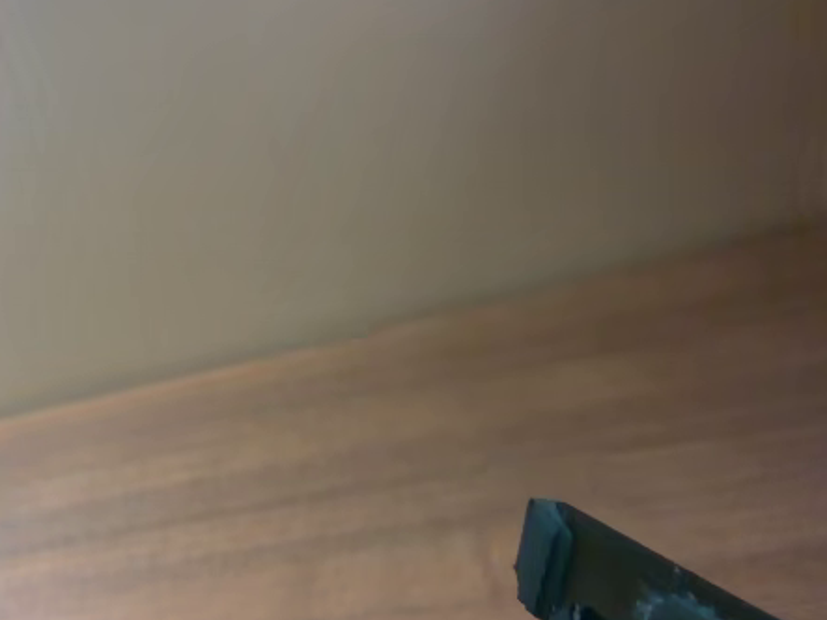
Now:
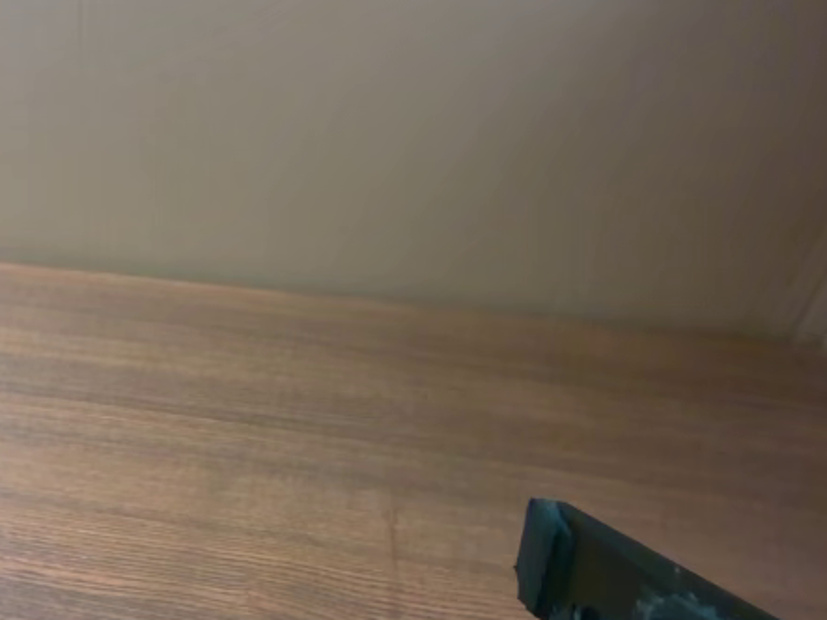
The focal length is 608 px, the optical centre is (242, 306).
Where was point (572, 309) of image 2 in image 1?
[602, 265]
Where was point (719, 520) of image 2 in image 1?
[825, 452]
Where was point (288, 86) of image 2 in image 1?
[251, 162]
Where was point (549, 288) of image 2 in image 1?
[571, 254]
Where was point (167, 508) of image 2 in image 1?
[265, 619]
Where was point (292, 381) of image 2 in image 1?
[348, 441]
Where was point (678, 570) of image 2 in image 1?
on the gripper
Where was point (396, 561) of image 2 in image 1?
[501, 605]
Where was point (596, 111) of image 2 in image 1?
[549, 77]
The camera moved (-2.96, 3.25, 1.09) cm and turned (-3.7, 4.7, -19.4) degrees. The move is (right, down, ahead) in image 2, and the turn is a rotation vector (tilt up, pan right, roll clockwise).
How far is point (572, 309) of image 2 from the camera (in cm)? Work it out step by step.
In image 1: (602, 265)
Lens distortion: small
Without the rotation = (602, 265) rotated by (3.7, -4.7, 19.4) degrees = (538, 338)
Shift in x = 538 - 572 = -34 px
Pixels from centre = 538 - 242 = 296 px
Depth = (focal length × move right - pixels from centre × move ahead) / shift = (608 × (-2.96) - 296 × 1.09) / (-34) = (-1799.68 - 322.64) / (-34) = -2122.32 / (-34) = 62.4 cm
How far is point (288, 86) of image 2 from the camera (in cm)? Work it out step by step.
In image 1: (251, 162)
Lens distortion: small
Without the rotation = (251, 162) rotated by (3.7, -4.7, 19.4) degrees = (257, 124)
Shift in y = 124 - 86 = 38 px
Pixels from centre = 124 - 306 = -182 px
Depth = (focal length × move down - pixels from centre × move ahead) / shift = (608 × 3.25 - (-182) × 1.09) / 38 = (1976 - (-198.38)) / 38 = 2174.38 / 38 = 57.2 cm
